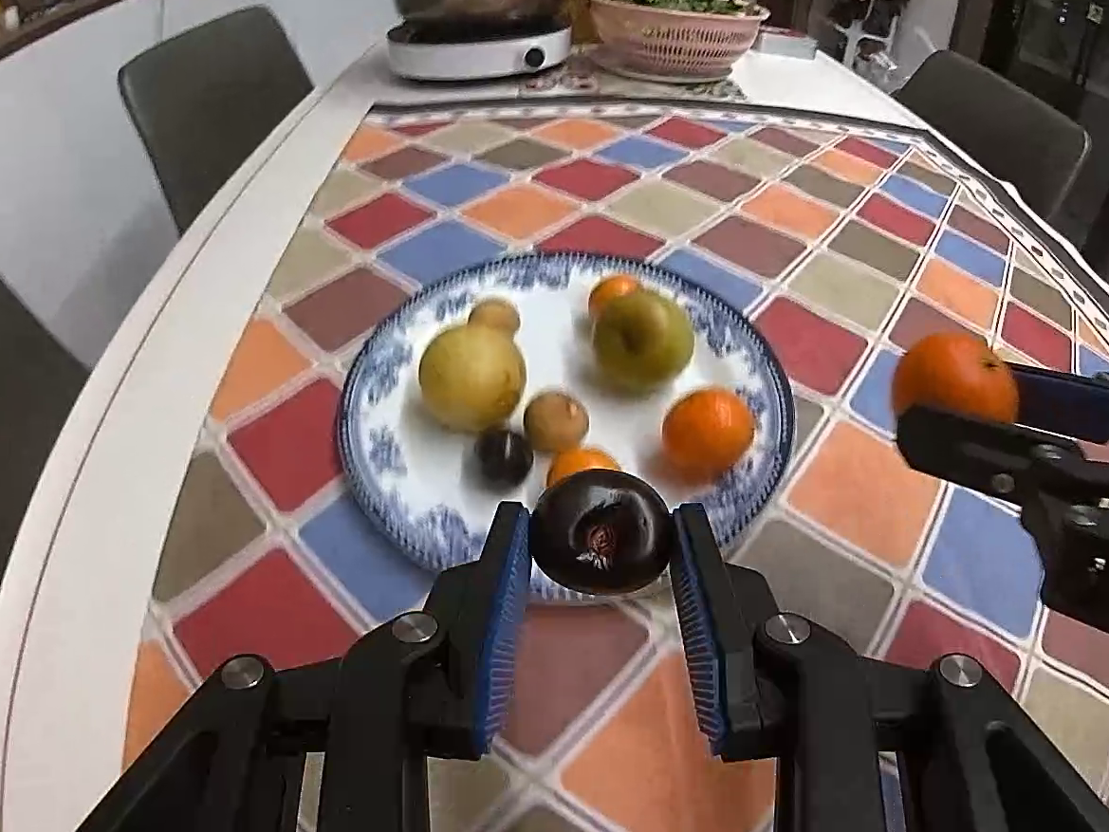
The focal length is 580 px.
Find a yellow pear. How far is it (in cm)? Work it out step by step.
Position in the image: (471, 376)
Edges: (457, 432), (483, 325)
Span in the image = sqrt((483 - 457)**2 + (432 - 325)**2) = 110 px
True span ~ 4.8 cm
Distance = focal length * true span / span in the image = 580 * 4.8 / 110 = 25.3 cm
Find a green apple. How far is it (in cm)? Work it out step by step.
Position in the image: (642, 341)
Edges: (596, 355), (689, 322)
Span in the image = sqrt((689 - 596)**2 + (355 - 322)**2) = 99 px
True span ~ 4.7 cm
Distance = focal length * true span / span in the image = 580 * 4.7 / 99 = 27.5 cm
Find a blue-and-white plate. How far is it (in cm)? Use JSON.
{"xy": [379, 393], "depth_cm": 27.0}
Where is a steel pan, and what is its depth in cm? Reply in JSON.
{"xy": [479, 13], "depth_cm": 59.2}
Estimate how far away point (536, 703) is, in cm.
18.3
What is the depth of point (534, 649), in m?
0.198
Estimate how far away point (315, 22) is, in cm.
144.7
